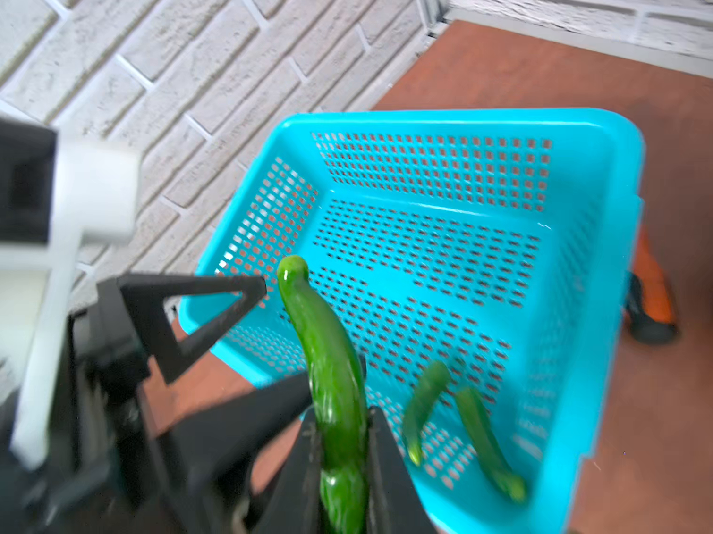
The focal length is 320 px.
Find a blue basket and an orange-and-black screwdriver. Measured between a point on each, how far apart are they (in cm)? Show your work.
Blue basket: pixel (457, 222), depth ~ 34.6 cm
Orange-and-black screwdriver: pixel (649, 299), depth ~ 22.9 cm
Difference across the image ~ 11.6 cm
Depth difference = 34.6 - 22.9 = 11.7 cm
Distance = sqrt(difference across the image**2 + depth difference**2) = sqrt(11.6**2 + 11.7**2) = 16.5 cm
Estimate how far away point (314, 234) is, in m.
0.434
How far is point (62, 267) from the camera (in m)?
0.090
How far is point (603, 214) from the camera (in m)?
0.192
